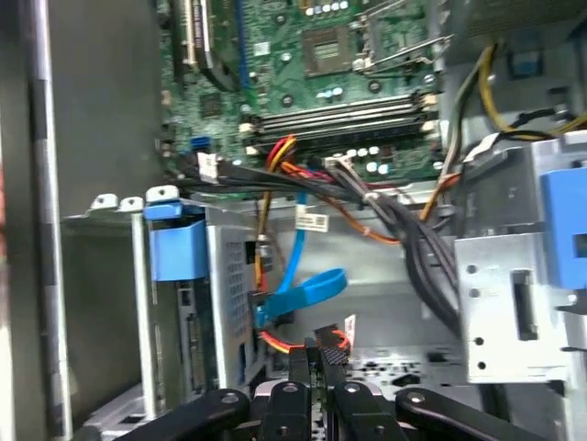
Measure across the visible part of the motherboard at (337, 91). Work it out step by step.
Real size ≈ 24.4 cm
Opposite edges: (162, 91), (437, 91)
Size in pixels = 437 − 162 = 275 px
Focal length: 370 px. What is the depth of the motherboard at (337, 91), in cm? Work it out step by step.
Distance from the camera = focal length × real size ÷ size in pixels = 370 × 24.4 ÷ 275 = 32.8 cm
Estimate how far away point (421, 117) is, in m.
0.283
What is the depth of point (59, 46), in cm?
20.0
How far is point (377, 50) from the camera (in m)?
0.301
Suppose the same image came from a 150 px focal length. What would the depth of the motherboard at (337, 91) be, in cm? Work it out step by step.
Distance from the camera = focal length × real size ÷ size in pixels = 150 × 24.4 ÷ 275 = 13.3 cm
